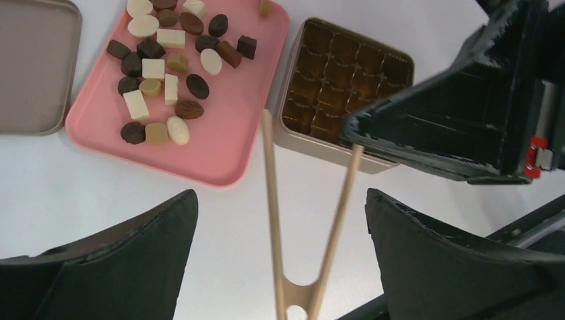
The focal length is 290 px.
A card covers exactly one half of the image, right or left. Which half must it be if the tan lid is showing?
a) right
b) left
a
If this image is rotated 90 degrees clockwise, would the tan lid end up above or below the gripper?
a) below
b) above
b
